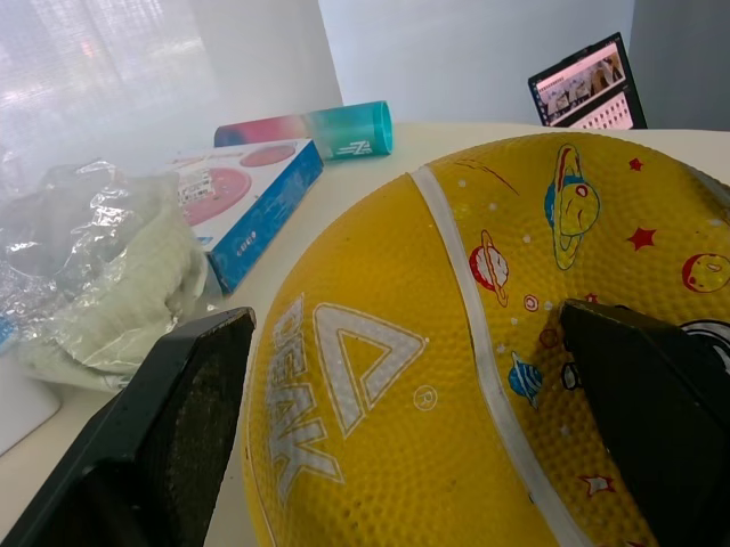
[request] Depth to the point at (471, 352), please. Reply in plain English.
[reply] Somewhere near 10.0 cm.
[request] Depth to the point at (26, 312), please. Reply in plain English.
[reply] Somewhere near 27.1 cm.
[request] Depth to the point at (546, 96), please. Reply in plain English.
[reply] Somewhere near 84.8 cm.
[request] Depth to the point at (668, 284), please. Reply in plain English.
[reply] Somewhere near 9.3 cm.
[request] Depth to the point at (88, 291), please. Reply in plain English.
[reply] Somewhere near 27.9 cm.
